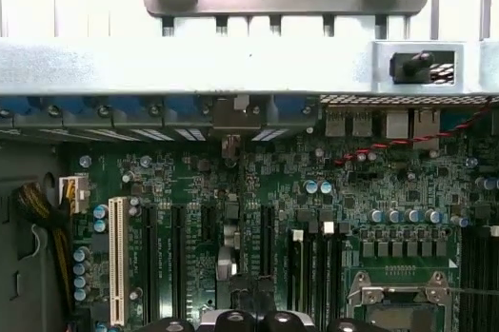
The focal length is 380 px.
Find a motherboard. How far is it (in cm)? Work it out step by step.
Pixel: (354, 236)
Edge pixels: (73, 227), (462, 235)
Size in the image = sqrt((462 - 73)^2 + (235 - 227)^2) = 389 px
Actual size: about 27.5 cm
Distance from the camera = focal length * actual size / size in the image = 380 * 27.5 / 389 = 26.9 cm
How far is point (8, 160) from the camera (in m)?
0.194
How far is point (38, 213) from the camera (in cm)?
19.2
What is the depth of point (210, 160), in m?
0.260
